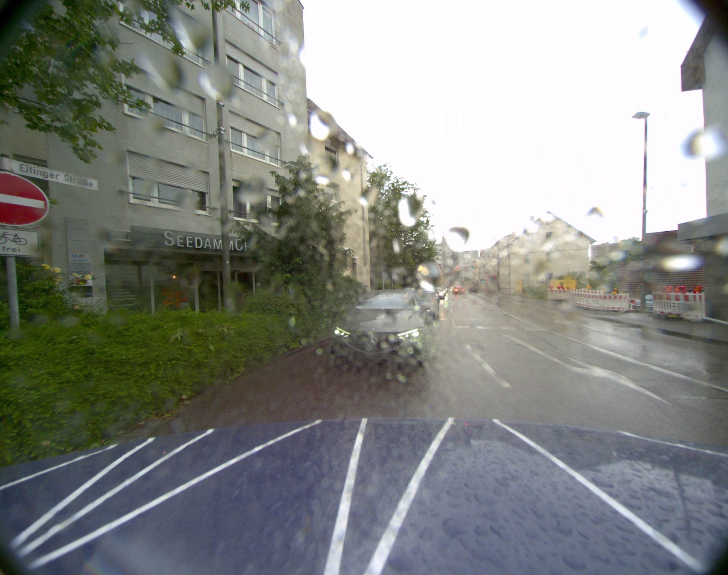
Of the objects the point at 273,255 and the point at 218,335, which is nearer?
the point at 218,335

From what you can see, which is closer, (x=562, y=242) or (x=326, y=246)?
(x=326, y=246)

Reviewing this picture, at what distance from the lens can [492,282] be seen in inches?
2251

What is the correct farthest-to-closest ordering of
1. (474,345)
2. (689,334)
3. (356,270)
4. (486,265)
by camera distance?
(486,265) > (356,270) > (689,334) > (474,345)

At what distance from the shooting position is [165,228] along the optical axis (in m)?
8.29

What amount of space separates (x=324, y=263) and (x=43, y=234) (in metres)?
8.84

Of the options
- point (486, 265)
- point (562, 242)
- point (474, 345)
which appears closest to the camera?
point (474, 345)

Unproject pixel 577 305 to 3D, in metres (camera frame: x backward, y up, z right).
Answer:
(-18.90, -1.16, 15.64)

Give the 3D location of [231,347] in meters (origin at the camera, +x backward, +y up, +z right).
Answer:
(-4.44, -0.99, -2.32)

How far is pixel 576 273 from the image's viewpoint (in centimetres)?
3134

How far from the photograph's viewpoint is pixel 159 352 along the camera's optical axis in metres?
3.58

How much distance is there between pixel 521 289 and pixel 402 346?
34713 mm

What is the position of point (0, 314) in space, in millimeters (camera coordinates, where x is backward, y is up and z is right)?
(-3597, -344, -5127)

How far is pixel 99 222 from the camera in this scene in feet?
23.6

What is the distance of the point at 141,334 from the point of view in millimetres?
3844

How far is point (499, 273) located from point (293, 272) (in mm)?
46411

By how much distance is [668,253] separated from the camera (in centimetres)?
3461

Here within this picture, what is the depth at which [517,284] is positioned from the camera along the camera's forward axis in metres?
35.4

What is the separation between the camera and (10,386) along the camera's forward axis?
2.51 m

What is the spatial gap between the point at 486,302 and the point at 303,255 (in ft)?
69.2

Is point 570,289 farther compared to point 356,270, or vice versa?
point 570,289

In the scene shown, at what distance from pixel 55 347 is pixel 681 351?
17.6 m

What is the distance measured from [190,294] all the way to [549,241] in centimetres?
4233
